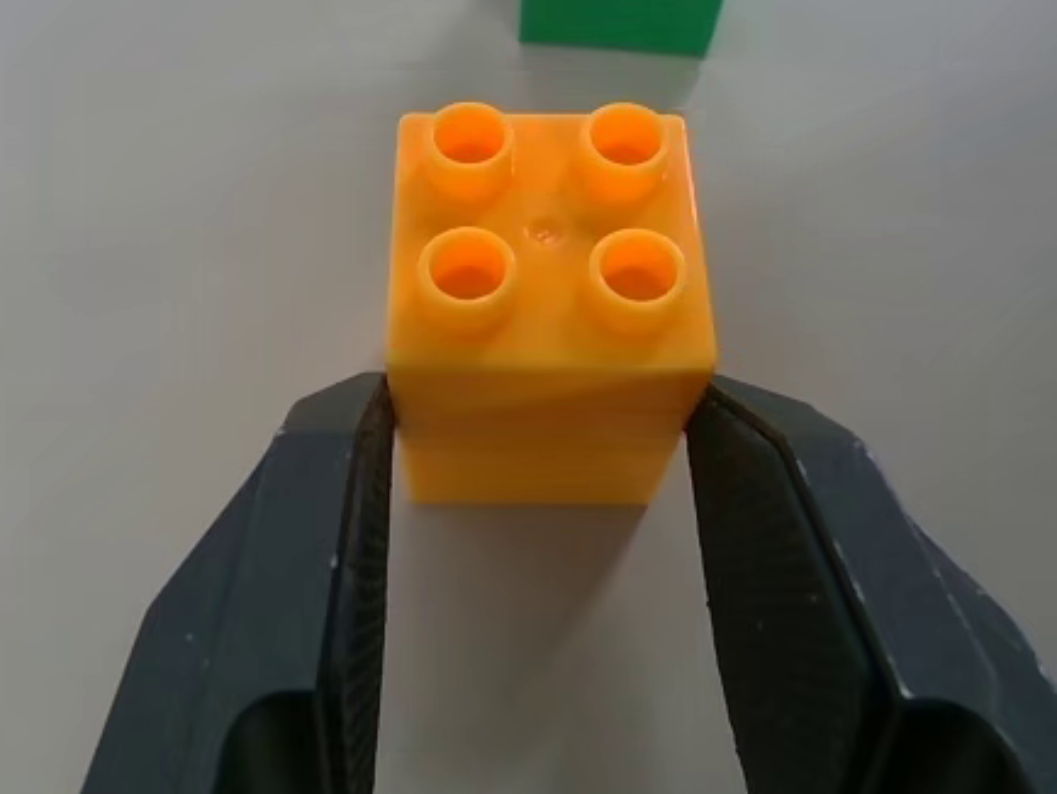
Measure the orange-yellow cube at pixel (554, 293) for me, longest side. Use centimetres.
4.4 centimetres
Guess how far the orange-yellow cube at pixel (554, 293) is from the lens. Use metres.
0.094 metres
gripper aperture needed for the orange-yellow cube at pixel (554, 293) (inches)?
1.2 inches
